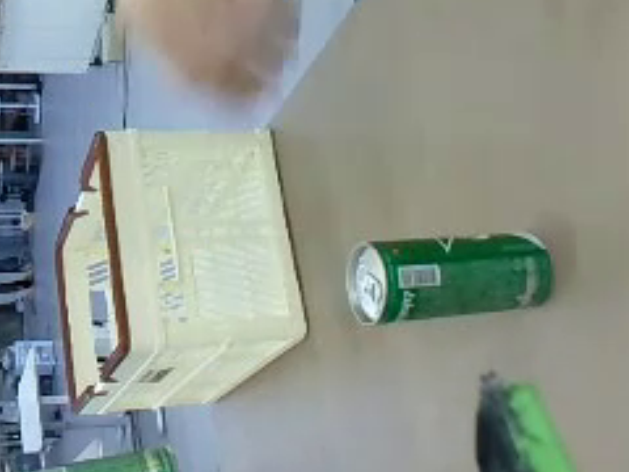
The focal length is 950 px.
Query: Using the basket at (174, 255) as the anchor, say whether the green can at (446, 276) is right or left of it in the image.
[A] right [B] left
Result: A
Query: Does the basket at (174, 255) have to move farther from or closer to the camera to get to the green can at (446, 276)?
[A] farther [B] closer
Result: B
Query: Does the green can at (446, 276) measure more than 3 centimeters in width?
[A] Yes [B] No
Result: A
